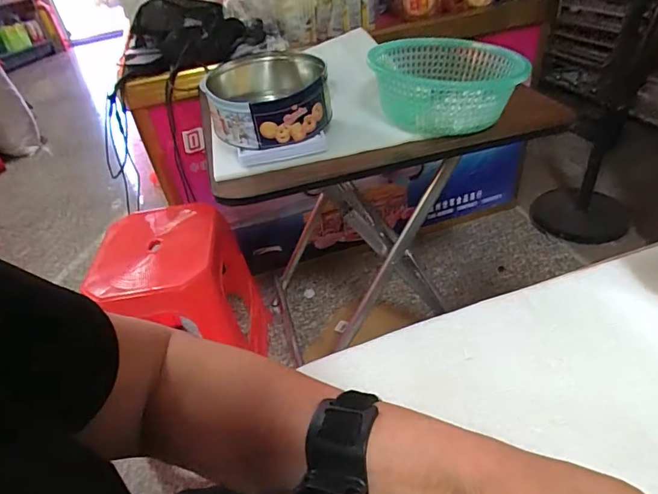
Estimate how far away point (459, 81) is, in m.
0.669
